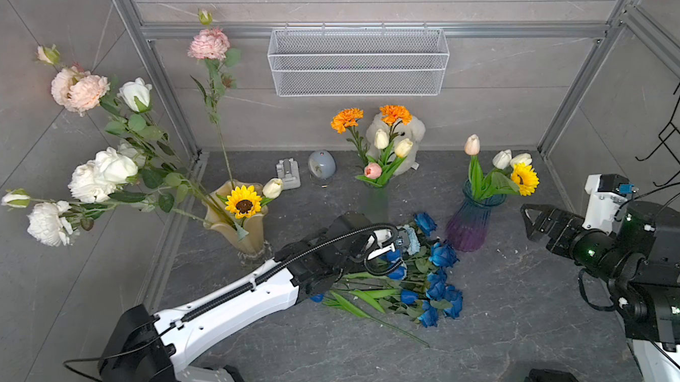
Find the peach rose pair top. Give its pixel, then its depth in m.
(76, 89), 0.625 m
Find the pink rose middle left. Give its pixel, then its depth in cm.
(208, 44), 74.8 cm
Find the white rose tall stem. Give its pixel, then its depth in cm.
(136, 92), 70.2 cm
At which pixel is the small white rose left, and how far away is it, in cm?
(46, 222), 52.6 cm
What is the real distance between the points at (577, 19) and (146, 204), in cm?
107.6
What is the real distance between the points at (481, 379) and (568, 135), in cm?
80.9
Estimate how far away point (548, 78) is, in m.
1.066
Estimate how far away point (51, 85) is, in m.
0.664
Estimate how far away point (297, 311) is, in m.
0.889
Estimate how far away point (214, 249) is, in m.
1.000
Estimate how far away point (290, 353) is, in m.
0.831
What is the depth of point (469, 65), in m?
1.035
